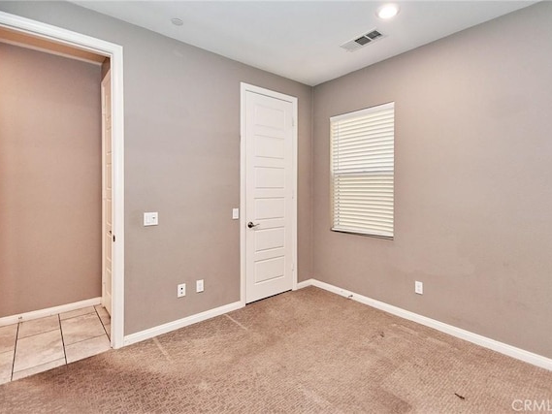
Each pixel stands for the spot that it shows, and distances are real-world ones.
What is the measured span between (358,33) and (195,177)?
6.68ft

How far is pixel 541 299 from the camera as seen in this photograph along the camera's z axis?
2171 mm

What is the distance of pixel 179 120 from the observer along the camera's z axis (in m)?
2.85

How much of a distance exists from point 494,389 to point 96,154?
14.0 ft

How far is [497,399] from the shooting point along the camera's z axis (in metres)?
1.84

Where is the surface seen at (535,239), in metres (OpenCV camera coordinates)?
(2.00, 0.25, 2.19)

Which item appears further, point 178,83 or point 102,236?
point 102,236

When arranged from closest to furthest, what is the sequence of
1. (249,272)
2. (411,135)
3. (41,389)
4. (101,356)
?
(41,389) → (101,356) → (411,135) → (249,272)

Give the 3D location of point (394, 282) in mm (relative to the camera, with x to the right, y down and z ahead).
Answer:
(1287, 821, 3131)

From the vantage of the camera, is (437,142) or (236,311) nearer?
(437,142)

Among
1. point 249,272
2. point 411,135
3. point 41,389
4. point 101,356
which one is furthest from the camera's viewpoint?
point 249,272

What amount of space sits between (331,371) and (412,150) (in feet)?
7.17

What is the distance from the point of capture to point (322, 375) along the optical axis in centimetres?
213

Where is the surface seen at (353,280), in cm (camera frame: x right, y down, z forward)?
(95, 90, 355)

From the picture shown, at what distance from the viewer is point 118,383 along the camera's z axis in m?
2.08

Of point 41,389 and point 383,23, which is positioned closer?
point 41,389

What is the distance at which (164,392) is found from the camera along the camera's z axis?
1.98 meters

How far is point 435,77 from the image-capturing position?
2.72 m

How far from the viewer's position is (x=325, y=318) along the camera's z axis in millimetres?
3052

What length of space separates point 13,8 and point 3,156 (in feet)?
4.94

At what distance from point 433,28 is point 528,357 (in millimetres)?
2812

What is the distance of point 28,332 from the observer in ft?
9.32

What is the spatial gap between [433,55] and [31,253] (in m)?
4.49
